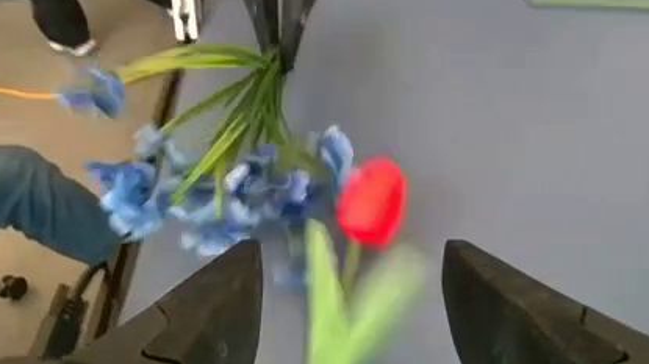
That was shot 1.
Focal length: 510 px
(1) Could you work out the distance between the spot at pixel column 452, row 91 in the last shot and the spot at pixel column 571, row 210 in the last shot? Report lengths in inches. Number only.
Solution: 5
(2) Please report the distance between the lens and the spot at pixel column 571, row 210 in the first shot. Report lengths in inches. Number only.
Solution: 11
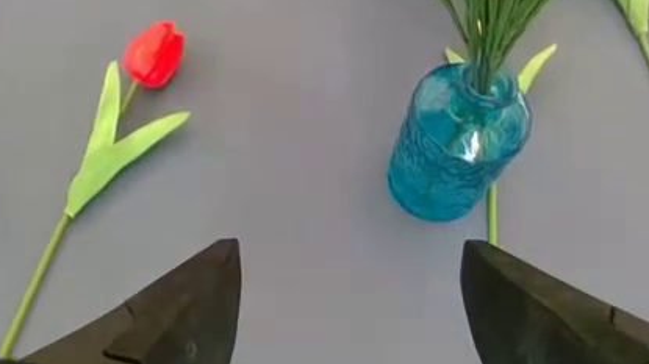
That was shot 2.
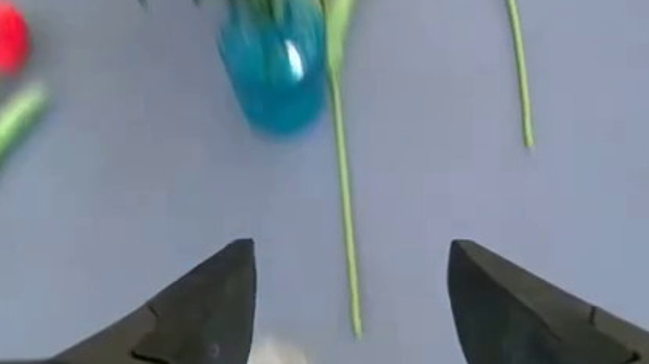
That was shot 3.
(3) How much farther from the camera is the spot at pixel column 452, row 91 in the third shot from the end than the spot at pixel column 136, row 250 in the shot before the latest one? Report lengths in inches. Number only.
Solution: 2
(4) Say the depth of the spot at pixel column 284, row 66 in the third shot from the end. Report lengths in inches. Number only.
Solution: 13
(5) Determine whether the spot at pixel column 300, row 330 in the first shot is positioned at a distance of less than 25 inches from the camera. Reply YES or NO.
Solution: YES.
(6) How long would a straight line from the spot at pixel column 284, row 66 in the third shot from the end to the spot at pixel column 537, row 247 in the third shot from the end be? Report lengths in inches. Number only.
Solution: 8
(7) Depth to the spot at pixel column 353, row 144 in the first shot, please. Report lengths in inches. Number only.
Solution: 13
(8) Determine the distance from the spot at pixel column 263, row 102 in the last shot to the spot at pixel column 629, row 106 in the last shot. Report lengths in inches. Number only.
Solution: 10
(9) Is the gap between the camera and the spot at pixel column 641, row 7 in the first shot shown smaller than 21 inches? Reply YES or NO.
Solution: YES.
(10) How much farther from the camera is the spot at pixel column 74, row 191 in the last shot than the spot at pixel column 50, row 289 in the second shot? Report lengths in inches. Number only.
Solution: 2
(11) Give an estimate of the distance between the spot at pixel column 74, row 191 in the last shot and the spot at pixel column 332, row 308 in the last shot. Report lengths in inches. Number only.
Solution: 8
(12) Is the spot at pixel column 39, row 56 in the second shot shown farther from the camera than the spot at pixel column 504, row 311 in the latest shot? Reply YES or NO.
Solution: YES.
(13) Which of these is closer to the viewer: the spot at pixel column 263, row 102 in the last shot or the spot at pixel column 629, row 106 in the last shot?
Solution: spot at pixel column 263, row 102 in the last shot
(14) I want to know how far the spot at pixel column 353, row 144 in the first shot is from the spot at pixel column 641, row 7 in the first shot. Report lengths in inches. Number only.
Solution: 9
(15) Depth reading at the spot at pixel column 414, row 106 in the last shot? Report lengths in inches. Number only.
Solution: 14
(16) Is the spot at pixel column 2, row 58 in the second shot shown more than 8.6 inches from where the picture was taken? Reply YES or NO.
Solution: YES.
